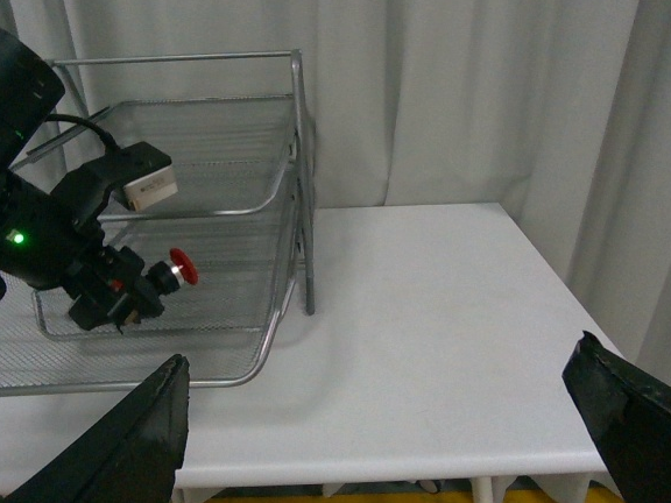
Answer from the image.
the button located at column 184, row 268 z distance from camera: 397 mm
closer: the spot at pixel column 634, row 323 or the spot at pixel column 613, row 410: the spot at pixel column 613, row 410
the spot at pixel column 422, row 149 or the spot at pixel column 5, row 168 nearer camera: the spot at pixel column 5, row 168
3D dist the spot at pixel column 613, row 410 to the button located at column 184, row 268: 360 mm
